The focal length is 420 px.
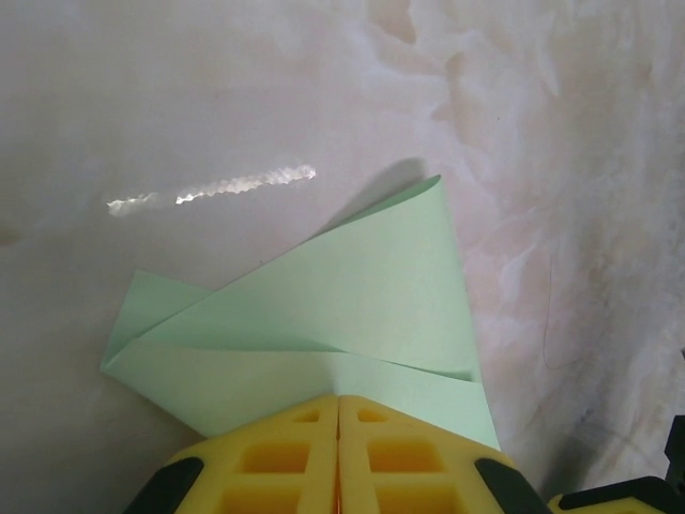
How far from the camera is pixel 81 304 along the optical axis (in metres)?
0.06

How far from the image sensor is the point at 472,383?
0.12 meters

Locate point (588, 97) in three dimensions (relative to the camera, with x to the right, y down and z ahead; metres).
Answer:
(0.091, -0.059, 0.150)

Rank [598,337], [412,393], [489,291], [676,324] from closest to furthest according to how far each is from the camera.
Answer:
[412,393]
[489,291]
[598,337]
[676,324]

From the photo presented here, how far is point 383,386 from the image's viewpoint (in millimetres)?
99

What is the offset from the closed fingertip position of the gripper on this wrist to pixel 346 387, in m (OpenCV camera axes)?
(0.002, -0.007, -0.001)

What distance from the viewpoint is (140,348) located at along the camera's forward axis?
0.219ft

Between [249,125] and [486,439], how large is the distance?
11.5cm

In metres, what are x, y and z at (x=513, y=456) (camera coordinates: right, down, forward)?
(0.065, 0.072, 0.153)

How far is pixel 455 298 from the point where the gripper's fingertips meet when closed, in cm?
4.2

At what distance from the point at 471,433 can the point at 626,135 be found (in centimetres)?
14.3

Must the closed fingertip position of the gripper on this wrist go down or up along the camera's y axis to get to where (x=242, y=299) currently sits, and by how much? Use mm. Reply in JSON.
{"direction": "up", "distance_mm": 27}

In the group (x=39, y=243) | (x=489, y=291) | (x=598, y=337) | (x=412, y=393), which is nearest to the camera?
(x=39, y=243)

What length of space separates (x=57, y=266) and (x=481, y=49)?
108 millimetres

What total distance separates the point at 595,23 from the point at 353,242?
0.13 metres

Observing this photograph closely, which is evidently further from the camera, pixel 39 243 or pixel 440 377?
pixel 440 377

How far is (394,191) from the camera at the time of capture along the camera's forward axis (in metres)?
0.10

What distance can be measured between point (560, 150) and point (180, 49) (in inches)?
5.03

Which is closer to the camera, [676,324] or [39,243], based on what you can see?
[39,243]

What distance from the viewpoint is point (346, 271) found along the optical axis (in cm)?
8.9

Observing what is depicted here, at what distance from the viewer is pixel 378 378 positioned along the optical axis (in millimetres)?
98

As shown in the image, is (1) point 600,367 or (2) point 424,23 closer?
(2) point 424,23

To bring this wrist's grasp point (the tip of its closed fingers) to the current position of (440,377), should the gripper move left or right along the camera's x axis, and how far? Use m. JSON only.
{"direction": "right", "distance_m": 0.027}

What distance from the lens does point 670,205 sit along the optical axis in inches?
8.86

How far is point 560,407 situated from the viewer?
0.564 feet

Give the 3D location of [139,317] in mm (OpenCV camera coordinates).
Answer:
(-31, 9, 66)

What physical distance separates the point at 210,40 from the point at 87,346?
5.1cm
